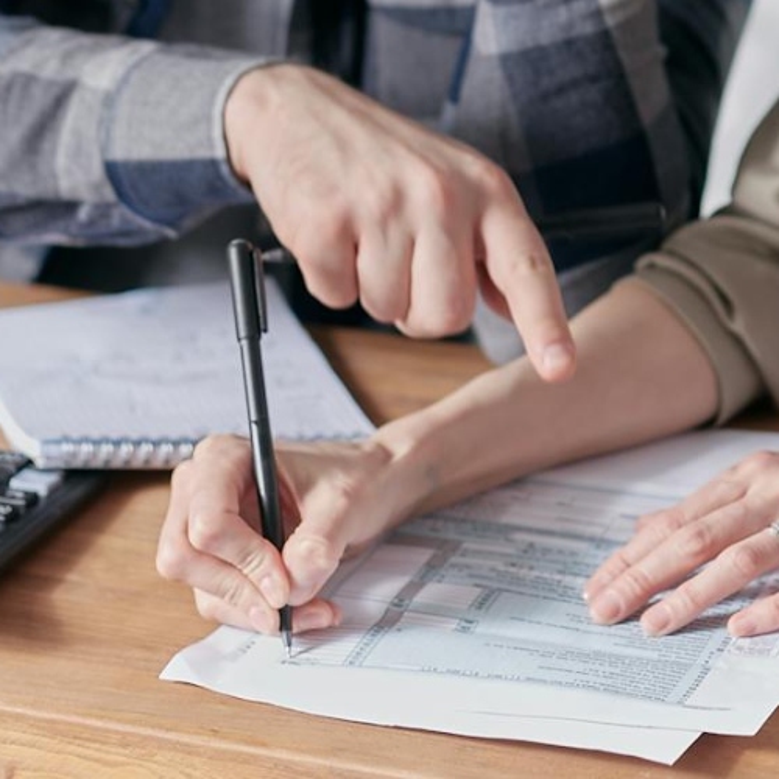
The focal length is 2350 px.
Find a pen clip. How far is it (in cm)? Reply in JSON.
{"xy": [260, 290], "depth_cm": 83.7}
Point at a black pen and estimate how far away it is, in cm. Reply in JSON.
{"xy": [259, 396], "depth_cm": 81.4}
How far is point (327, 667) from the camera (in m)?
0.770
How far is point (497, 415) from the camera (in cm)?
92.1
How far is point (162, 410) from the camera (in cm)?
96.2
